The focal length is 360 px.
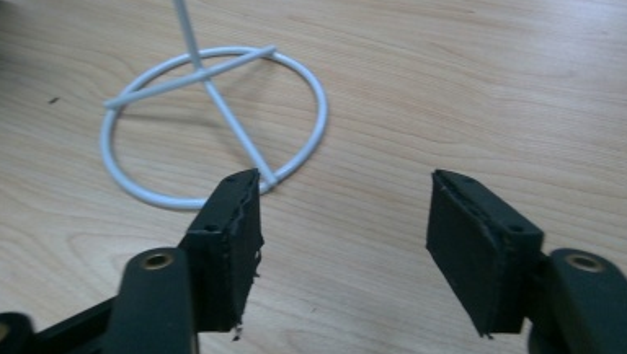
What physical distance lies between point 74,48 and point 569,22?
386 mm

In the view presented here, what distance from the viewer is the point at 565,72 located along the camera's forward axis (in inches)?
9.34

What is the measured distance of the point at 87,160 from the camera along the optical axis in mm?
203

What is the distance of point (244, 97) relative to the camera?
0.231 meters

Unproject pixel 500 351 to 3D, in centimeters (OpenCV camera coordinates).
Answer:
(7.3, 6.8, 13.8)

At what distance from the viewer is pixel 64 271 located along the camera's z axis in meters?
0.163

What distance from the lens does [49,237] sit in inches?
6.85

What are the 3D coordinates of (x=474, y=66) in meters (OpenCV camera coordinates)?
(0.112, -0.077, 0.244)

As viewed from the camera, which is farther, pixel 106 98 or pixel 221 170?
pixel 106 98

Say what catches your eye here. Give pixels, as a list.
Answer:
- white wire rack (216,124)

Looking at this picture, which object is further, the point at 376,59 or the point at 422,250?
the point at 376,59

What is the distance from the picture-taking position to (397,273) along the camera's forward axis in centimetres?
15.8

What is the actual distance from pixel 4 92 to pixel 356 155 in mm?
245

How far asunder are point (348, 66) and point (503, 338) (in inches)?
7.28

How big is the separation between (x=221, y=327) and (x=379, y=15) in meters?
0.276

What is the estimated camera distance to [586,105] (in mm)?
217

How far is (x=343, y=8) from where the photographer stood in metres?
0.295

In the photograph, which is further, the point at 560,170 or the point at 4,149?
the point at 4,149
